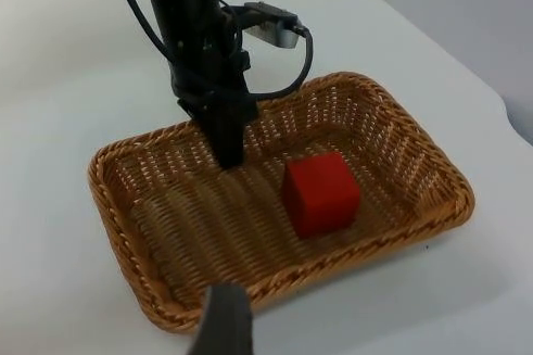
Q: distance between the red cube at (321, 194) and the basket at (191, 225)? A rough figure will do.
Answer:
0.12 meters
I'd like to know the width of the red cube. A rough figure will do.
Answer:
0.07 meters
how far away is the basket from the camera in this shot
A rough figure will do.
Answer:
0.61 meters
